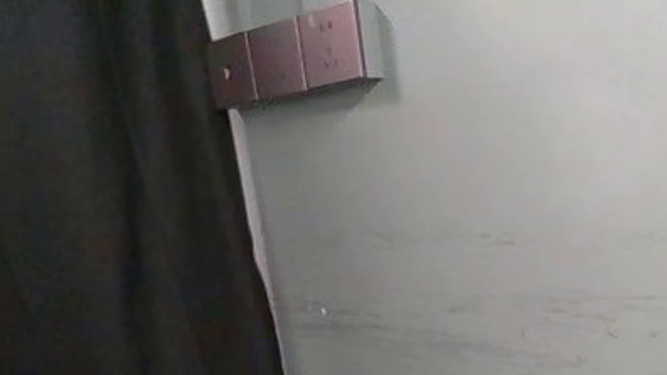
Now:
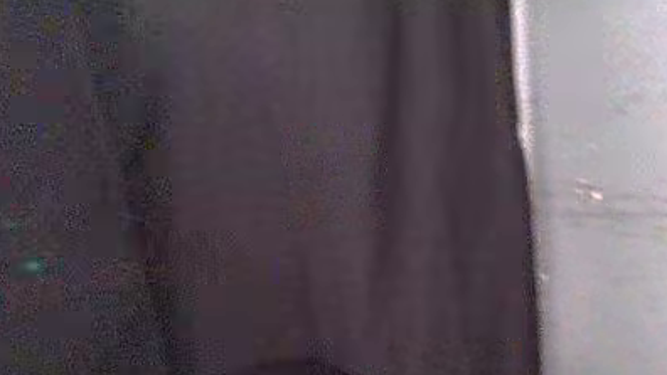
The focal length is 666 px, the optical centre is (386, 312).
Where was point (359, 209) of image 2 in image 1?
[111, 339]
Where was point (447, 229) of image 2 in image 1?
[199, 348]
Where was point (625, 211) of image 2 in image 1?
[347, 324]
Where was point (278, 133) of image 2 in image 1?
[20, 280]
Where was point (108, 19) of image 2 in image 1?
out of view
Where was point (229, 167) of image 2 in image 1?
out of view
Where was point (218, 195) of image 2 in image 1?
out of view
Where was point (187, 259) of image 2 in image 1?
out of view
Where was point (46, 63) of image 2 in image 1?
out of view
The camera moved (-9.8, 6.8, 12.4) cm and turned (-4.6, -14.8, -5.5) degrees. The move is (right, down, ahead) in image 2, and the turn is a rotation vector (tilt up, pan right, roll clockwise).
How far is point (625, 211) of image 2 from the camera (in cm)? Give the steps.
Same point in image 1: (347, 324)
Lens distortion: small
With the camera's turn undone = (347, 324) rotated by (4.6, 14.8, 5.5) degrees = (522, 275)
Shift in x = 522 - 625 = -103 px
Pixels from centre = 522 - 386 = 136 px
Depth = (focal length · move right - pixels from centre · move ahead) / shift = (666 · (-9.8) - 136 · 12.4) / (-103) = (-6526.8 - 1686.4) / (-103) = -8213.2 / (-103) = 79.7 cm
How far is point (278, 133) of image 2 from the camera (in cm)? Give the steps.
Same point in image 1: (20, 280)
Lens distortion: small
With the camera's turn undone = (20, 280) rotated by (4.6, 14.8, 5.5) degrees = (224, 207)
Shift in y = 207 - 133 = 74 px
Pixels from centre = 207 - 312 = -105 px
Depth = (focal length · move down - pixels from centre · move ahead) / shift = (666 · 6.8 - (-105) · 12.4) / 74 = (4528.8 - (-1302)) / 74 = 5830.8 / 74 = 78.8 cm
